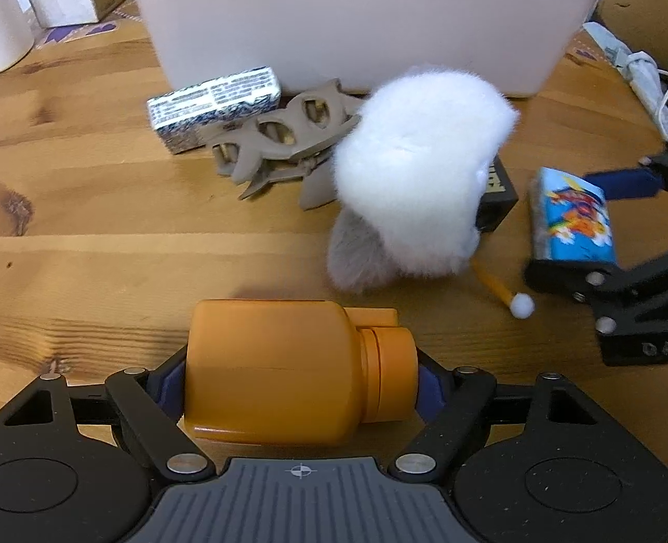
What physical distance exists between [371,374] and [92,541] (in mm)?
93

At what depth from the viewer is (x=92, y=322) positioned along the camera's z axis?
0.523 ft

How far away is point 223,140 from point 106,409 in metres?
0.138

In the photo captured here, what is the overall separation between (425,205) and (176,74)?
6.06 inches

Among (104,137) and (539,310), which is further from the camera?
(104,137)

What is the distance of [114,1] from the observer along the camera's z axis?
0.269 metres

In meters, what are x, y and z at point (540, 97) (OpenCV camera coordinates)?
(0.168, -0.136, 0.256)

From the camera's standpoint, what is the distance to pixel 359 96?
0.217 metres

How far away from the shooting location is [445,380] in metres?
0.106

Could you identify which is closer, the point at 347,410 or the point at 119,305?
the point at 347,410

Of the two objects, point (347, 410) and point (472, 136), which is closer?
point (347, 410)

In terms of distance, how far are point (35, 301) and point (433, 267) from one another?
0.197m

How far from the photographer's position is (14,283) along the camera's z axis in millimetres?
162

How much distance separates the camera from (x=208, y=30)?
154 millimetres

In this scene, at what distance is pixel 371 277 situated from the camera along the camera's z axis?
16.5 centimetres

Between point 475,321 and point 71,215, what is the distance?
0.726ft

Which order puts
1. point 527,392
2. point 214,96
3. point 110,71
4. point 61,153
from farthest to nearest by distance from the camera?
point 110,71
point 61,153
point 214,96
point 527,392

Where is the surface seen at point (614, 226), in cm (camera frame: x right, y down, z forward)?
(19.1, -2.9, 21.2)

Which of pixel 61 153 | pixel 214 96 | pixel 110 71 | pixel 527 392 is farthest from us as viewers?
pixel 110 71

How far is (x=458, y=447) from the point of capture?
2.72 inches

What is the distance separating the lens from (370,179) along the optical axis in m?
0.156

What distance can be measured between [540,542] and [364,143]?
0.153 metres

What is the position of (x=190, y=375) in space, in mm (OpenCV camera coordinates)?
(-43, 32, 110)
